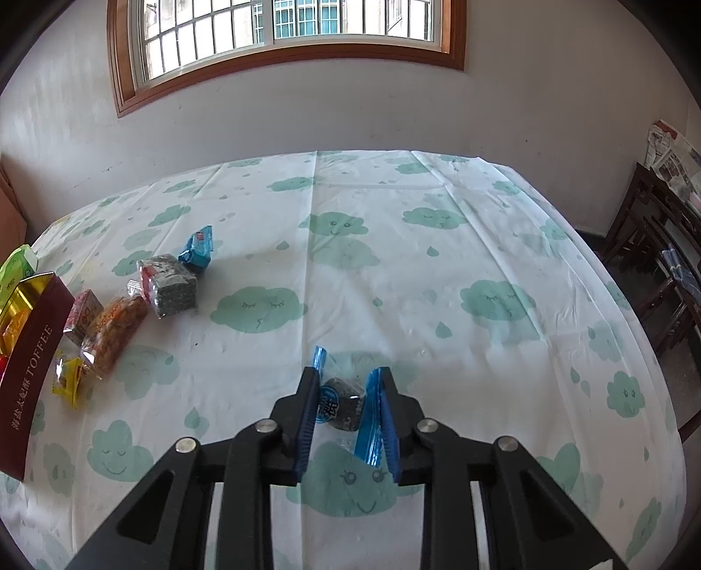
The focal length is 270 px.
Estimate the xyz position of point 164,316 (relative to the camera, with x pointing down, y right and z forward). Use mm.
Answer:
(10, -133, 165)

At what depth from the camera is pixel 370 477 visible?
0.115 metres

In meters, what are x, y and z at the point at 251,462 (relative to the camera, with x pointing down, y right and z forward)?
(0.045, -0.026, 0.063)

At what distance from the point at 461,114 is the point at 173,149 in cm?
128.0

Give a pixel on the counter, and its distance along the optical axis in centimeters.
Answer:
(438, 285), 20.3 centimeters

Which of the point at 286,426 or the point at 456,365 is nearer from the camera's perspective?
the point at 286,426

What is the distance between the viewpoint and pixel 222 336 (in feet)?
0.569

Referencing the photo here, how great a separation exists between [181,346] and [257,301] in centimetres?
6.8

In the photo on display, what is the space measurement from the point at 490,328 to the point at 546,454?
0.099 metres

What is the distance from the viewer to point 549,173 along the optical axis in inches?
39.28

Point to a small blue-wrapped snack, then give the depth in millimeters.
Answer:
[343,404], 112 millimeters

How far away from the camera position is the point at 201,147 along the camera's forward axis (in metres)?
0.914

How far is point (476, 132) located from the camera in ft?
2.972

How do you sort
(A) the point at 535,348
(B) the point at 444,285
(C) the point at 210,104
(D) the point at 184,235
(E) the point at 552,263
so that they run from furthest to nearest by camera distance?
(C) the point at 210,104 → (D) the point at 184,235 → (E) the point at 552,263 → (B) the point at 444,285 → (A) the point at 535,348

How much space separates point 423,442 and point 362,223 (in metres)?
0.224

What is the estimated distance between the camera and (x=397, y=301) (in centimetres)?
19.2

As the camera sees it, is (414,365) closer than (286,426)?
No

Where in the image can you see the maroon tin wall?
[30, 364]

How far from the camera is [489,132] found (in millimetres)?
897

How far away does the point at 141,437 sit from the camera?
12.0 cm
